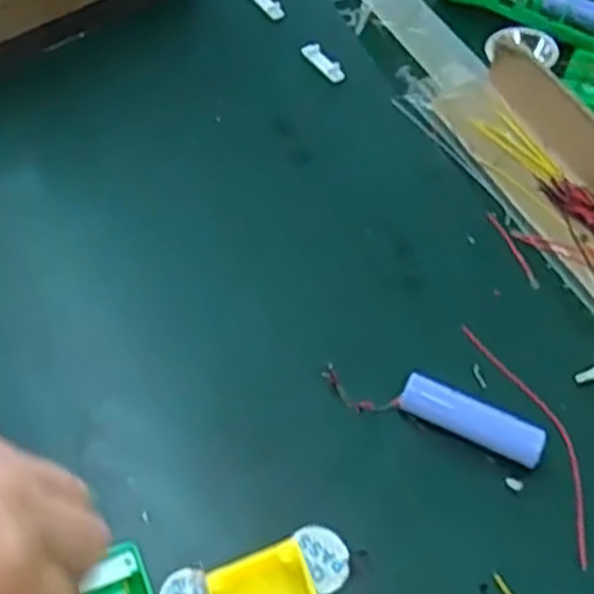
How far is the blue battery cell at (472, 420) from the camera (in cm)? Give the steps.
Edges: (403, 388), (543, 452)
True span ≈ 7.3 cm
Apparent span = √((543 - 403)² + (452 - 388)²) = 154 px
Focal length ≈ 860 px
Distance from the camera = focal length · true span / apparent span = 860 · 7.3 / 154 = 40.8 cm
